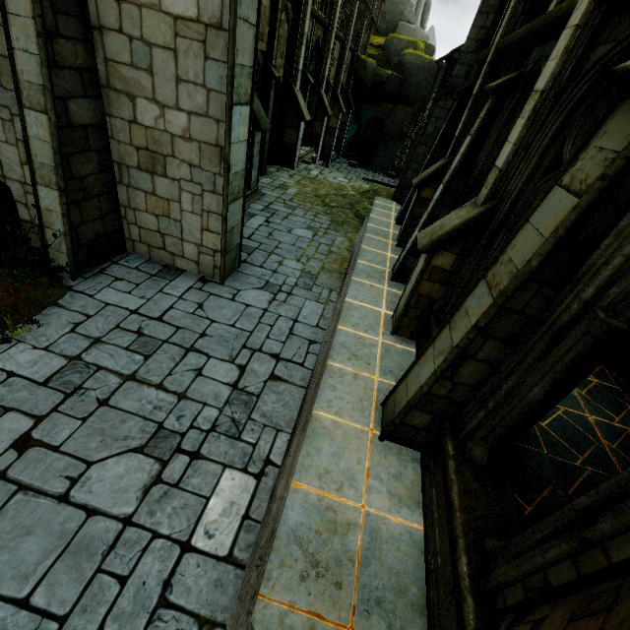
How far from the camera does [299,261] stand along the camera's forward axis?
9141 mm

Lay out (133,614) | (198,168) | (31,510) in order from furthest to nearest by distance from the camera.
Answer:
(198,168)
(31,510)
(133,614)

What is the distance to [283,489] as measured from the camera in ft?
13.2

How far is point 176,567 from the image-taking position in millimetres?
3293

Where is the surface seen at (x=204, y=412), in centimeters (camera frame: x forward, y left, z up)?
(475, 167, -148)

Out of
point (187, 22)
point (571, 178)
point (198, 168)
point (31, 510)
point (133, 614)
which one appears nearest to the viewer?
point (571, 178)

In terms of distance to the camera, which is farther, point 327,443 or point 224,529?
point 327,443

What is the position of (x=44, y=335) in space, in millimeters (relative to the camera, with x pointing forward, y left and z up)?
(5230, 4487, -335)

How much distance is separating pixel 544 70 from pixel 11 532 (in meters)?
8.46

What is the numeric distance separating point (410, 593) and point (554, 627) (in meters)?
1.70

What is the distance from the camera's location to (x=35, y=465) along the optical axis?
3746mm

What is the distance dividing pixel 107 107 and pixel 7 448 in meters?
5.86

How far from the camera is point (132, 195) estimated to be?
678 cm

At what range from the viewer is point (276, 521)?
3.67m

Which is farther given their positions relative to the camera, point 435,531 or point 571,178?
point 435,531

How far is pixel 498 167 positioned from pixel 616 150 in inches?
108

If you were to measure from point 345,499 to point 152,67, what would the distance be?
735 cm

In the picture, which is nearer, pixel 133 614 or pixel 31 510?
pixel 133 614

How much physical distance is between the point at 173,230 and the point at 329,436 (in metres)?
5.55

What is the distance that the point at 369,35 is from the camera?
3156 centimetres

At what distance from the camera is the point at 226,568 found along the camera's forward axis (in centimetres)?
338

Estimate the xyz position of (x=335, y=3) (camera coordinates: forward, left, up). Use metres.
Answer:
(17.56, -1.13, 17.37)

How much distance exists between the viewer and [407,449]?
15.3 ft
